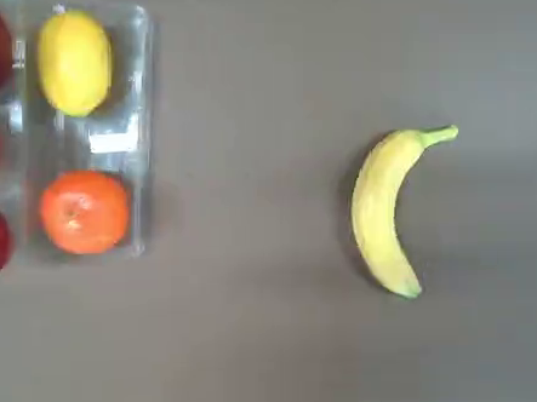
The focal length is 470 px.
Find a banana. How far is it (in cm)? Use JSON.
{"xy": [384, 211], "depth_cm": 44.8}
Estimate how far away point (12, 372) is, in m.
0.521
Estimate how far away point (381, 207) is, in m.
0.447
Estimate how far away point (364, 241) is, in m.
0.459
